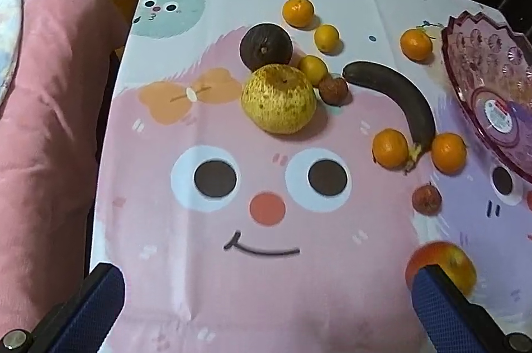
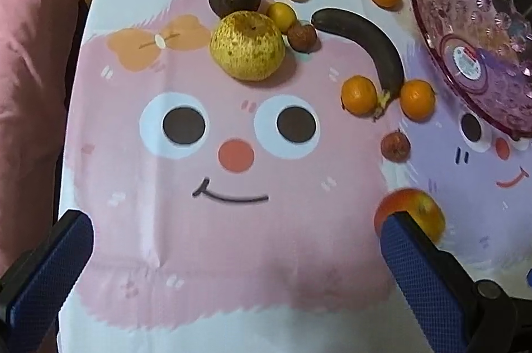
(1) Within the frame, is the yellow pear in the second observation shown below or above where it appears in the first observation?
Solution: above
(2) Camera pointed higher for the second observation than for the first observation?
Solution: no
